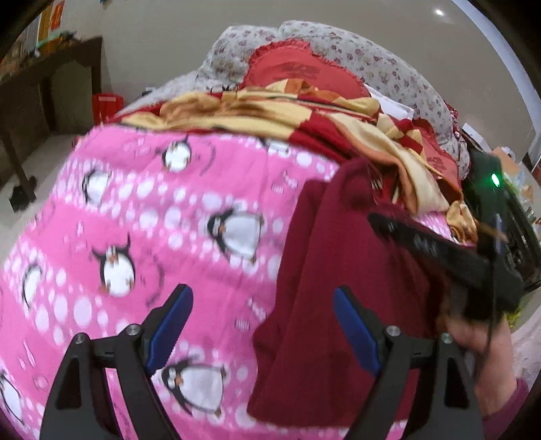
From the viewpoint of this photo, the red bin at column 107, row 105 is 827 millimetres away.
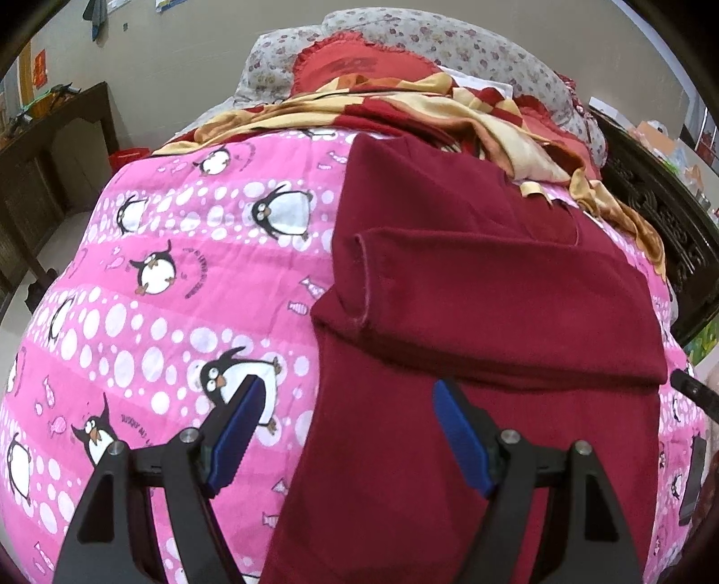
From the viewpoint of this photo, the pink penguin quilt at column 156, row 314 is 148 millimetres away.
